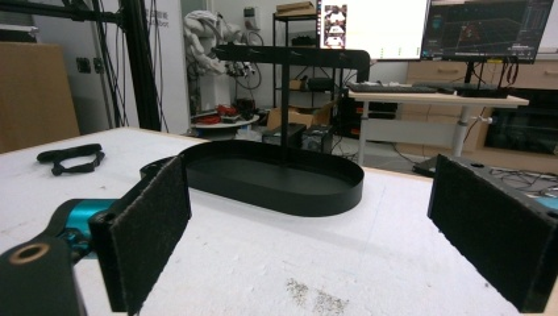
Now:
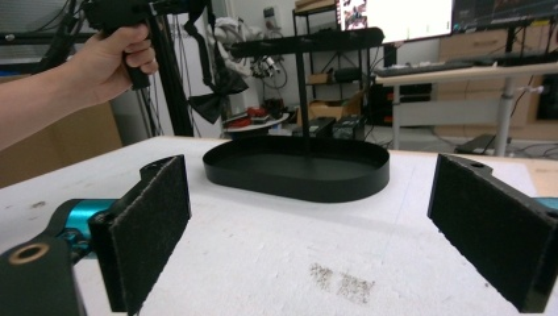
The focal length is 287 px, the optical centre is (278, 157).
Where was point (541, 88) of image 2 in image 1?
[491, 119]
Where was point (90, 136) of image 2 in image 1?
[42, 117]
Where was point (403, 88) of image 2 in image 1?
[371, 104]
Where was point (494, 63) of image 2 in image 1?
[454, 92]
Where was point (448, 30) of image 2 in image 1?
[417, 56]
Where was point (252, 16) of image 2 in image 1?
[231, 14]
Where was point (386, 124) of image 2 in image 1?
[352, 136]
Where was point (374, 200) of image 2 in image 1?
[347, 217]
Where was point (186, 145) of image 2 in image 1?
[156, 141]
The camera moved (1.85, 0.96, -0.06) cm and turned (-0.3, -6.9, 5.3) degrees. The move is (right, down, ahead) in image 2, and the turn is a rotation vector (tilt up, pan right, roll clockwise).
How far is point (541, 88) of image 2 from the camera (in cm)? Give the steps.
Same point in image 1: (491, 119)
Lens distortion: small
Corrected for the turn = (491, 119) rotated by (0.3, 6.9, -5.3) degrees = (545, 90)
Disparity in x = 545 - 541 = 4 px, too small to triangulate
Depth by eye: about 192.0 cm
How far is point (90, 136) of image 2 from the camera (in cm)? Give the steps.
Same point in image 1: (42, 117)
Lens distortion: small
Corrected for the turn = (42, 117) rotated by (0.3, 6.9, -5.3) degrees = (92, 138)
Disparity in x = 92 - 90 = 2 px, too small to triangulate
Depth by eye: about 195.6 cm
